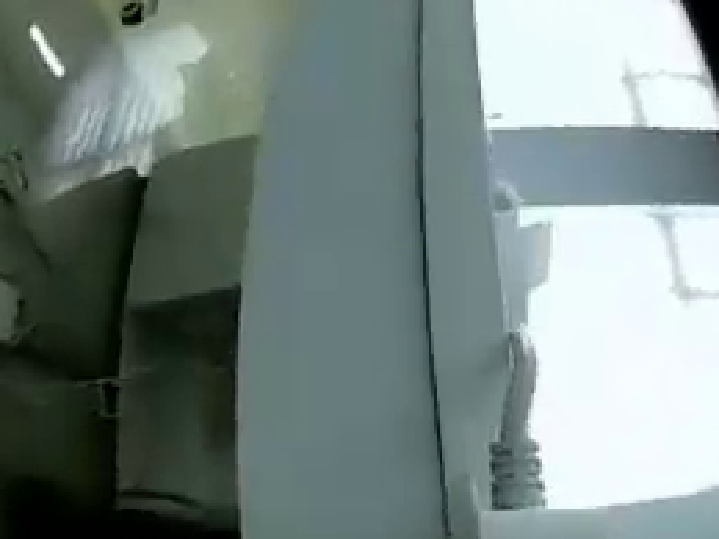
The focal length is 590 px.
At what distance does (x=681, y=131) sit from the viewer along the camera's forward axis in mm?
3142

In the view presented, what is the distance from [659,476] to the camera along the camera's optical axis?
2.321m

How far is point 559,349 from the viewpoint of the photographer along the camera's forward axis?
2686 mm

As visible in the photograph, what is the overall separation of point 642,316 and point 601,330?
24.0cm

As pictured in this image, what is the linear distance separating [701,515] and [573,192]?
184.6 centimetres

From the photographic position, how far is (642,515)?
7.422 ft

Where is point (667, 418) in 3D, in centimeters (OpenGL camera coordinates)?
(146.9, -69.2, -243.2)

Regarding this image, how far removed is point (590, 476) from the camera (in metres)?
2.395

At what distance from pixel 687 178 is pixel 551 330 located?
1.292 m

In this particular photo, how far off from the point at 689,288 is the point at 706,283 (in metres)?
0.110

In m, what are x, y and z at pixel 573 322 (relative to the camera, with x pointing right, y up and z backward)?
(1.058, -0.248, -2.735)

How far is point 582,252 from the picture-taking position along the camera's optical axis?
113.91 inches

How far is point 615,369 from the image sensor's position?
259.0 cm

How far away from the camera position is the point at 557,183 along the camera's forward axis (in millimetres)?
3070

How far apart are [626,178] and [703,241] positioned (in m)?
0.570

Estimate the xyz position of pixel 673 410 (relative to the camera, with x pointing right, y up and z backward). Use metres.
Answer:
(1.505, -0.653, -2.445)

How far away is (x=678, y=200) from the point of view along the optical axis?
2.924 m
